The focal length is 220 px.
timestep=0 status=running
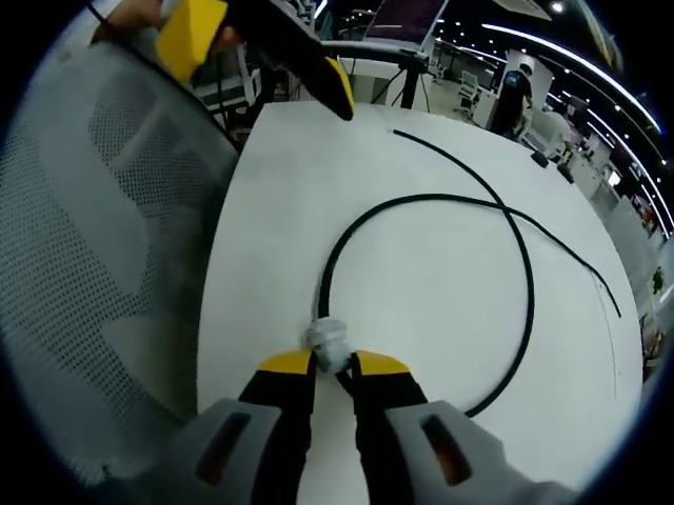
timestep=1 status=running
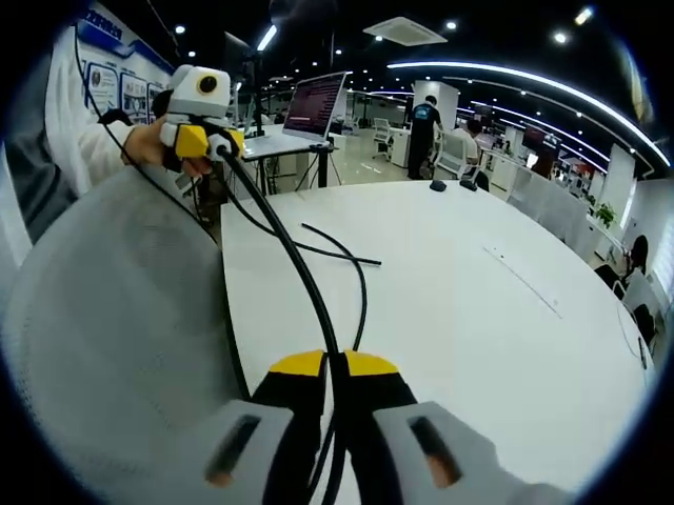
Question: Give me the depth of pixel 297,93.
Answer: 71.6 centimeters.

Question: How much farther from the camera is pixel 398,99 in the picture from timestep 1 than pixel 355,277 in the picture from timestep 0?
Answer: 467.0 centimeters.

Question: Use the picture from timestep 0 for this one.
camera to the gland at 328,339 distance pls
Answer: 11.6 centimeters.

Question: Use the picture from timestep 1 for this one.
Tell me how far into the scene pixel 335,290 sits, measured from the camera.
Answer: 34.9 centimeters.

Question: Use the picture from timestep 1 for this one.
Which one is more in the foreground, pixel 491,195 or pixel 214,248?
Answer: Pixel 214,248.

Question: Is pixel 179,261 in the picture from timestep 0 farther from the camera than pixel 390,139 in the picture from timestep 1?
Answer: No.

